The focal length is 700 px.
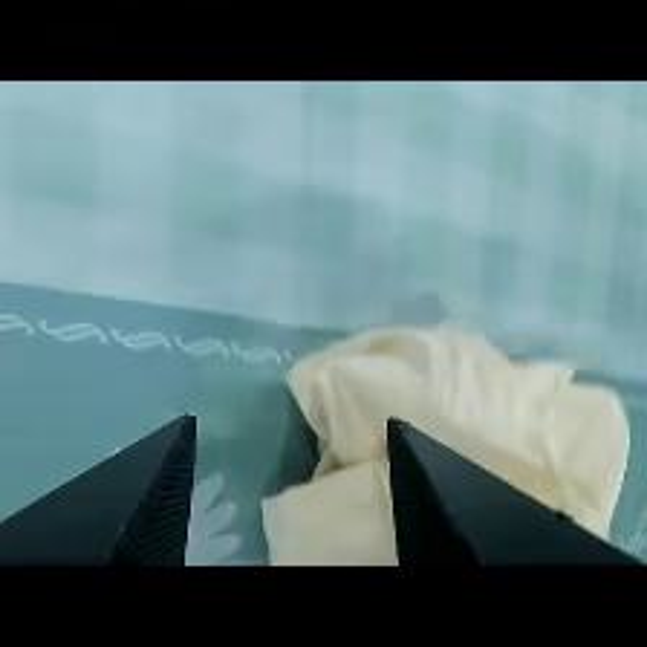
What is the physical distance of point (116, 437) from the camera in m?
0.348

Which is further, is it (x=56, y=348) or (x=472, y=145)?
(x=472, y=145)

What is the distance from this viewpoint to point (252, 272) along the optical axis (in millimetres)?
386

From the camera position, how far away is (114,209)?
33.8 cm

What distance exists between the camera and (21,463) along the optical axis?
322 millimetres

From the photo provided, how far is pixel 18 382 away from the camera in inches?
12.53

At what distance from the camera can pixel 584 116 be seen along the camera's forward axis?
533mm

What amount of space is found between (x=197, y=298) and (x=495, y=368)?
19.2cm

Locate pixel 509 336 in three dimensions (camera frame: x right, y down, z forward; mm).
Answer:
(156, 1, 520)

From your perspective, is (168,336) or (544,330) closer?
(168,336)

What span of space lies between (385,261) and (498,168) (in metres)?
0.121

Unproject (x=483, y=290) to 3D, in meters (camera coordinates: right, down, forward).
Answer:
(0.131, -0.032, 0.498)

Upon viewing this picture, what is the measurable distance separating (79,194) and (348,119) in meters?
0.170

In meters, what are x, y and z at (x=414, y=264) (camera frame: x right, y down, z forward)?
(0.074, -0.046, 0.456)

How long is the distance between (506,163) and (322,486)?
27.8cm

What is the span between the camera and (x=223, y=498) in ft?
1.270

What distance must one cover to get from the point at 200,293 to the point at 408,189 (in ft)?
0.531

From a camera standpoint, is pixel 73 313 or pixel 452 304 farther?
pixel 452 304

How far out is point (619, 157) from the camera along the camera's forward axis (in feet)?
1.851

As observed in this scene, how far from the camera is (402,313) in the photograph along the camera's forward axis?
0.454 m

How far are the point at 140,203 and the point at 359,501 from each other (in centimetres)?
18.4
